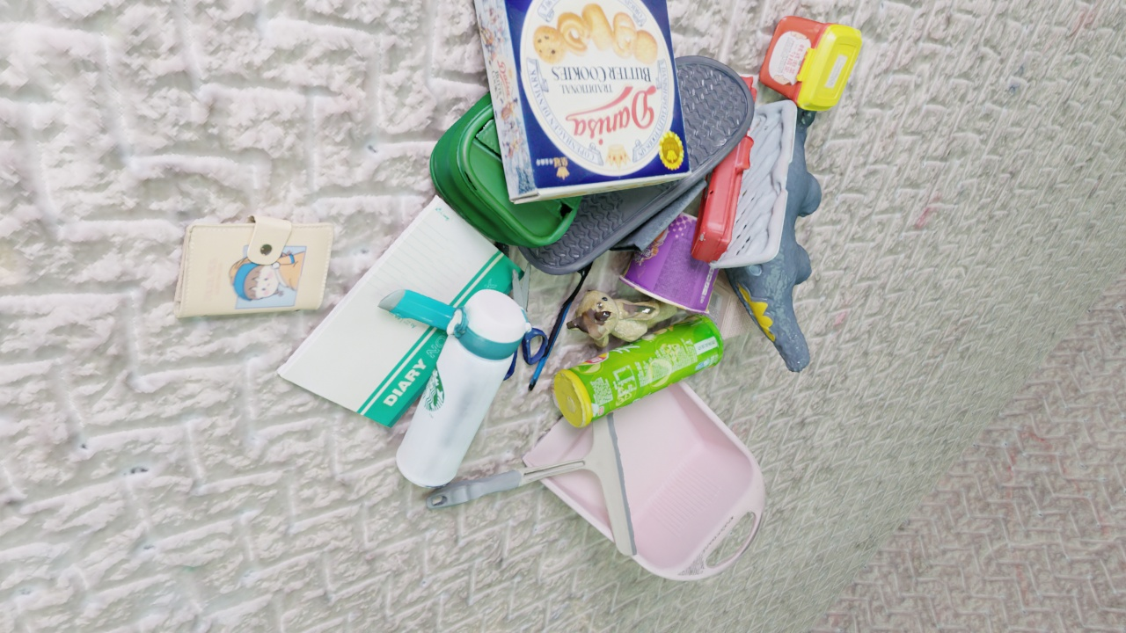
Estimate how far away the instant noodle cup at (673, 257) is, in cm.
91.5
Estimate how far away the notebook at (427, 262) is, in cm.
75.4
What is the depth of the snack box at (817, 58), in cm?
88.7
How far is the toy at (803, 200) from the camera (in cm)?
95.7
